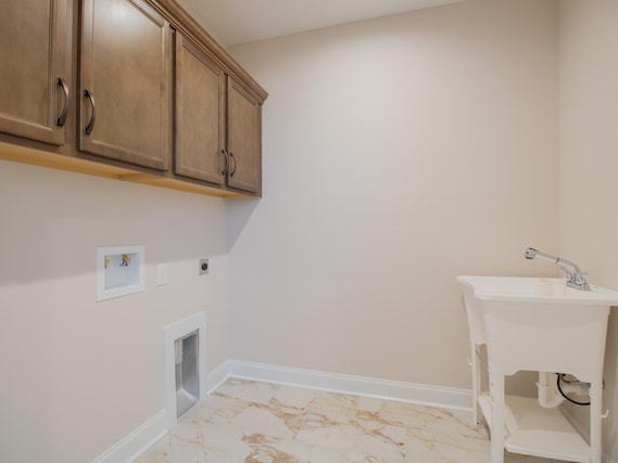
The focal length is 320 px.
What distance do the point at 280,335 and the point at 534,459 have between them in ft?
5.41

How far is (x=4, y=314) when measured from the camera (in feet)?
3.67

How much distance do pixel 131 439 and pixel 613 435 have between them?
7.51 ft

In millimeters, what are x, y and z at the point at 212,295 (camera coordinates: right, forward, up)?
(-723, 2367, -479)

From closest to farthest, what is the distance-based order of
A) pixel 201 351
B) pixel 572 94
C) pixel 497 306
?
pixel 497 306, pixel 572 94, pixel 201 351

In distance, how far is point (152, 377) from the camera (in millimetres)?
1774

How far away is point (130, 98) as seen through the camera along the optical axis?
4.22ft

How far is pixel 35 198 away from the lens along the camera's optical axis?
1.21 metres

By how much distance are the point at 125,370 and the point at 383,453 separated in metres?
1.42

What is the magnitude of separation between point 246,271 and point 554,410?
214 centimetres

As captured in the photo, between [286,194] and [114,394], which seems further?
[286,194]

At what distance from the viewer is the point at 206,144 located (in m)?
1.82

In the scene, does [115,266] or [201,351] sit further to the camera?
[201,351]

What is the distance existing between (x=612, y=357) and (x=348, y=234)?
1.50m

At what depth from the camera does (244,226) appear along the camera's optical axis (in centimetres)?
256

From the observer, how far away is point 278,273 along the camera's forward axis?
2.49 meters

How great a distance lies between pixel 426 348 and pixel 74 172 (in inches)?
89.3

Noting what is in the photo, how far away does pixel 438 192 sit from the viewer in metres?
2.17

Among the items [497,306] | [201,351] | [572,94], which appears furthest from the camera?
[201,351]

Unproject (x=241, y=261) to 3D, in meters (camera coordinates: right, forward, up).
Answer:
(-0.55, 2.57, -0.25)

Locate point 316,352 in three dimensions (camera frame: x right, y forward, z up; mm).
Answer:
(56, 2412, -920)

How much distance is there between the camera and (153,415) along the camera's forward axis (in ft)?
5.81
